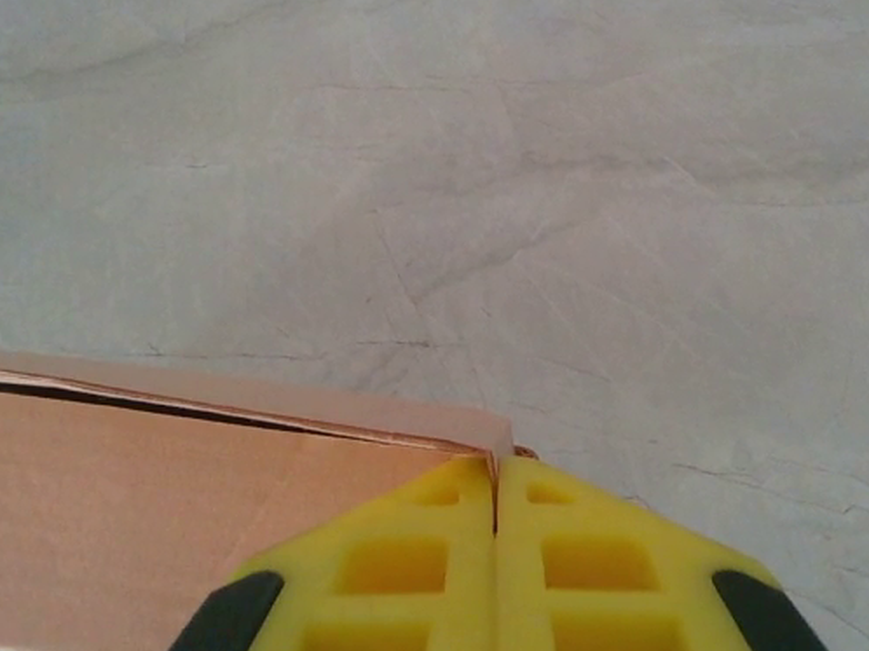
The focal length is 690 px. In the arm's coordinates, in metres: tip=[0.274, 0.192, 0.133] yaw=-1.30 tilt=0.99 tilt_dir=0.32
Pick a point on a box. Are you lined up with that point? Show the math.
Box: at (105, 491)
Where the gripper would land if it went straight down: (528, 571)
Offset right in the picture ≈ -0.068 m
Offset up in the picture ≈ 0.004 m
Picture right, in the arm's axes = (cos(yaw), sin(yaw)) = (cos(-1.30), sin(-1.30)) = (0.267, -0.964)
Picture up, in the arm's axes = (-sin(yaw), cos(yaw)) = (0.964, 0.267)
Move = offset right × picture right + offset up × picture up = -0.068 × (0.267, -0.964) + 0.004 × (0.964, 0.267) = (-0.014, 0.067) m
New position = tip + move = (0.274, 0.192) + (-0.014, 0.067) = (0.260, 0.259) m
Length of the move = √((-0.014)² + 0.067²) = 0.068 m
Lined up (within 0.02 m)? 0.068 ≥ 0.02, so no
